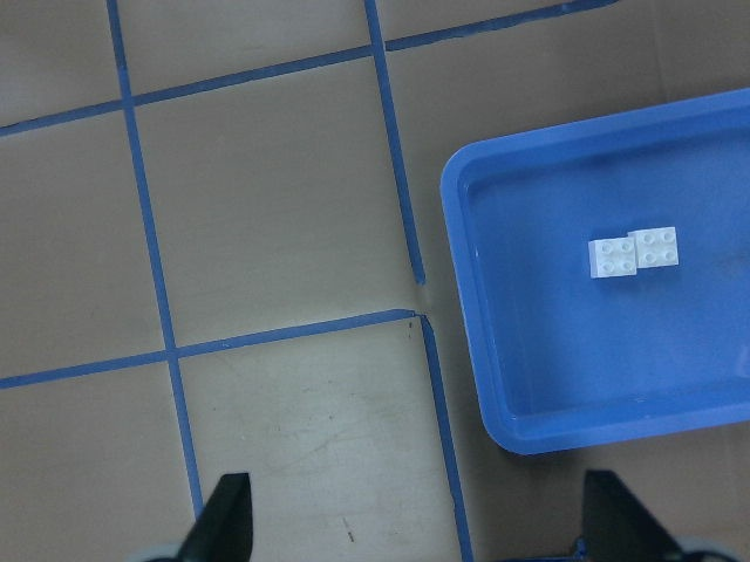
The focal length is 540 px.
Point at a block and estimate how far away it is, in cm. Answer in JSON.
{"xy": [613, 254], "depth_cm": 45.8}
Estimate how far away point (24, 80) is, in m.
0.523
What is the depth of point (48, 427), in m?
0.525
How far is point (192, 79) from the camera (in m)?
0.508
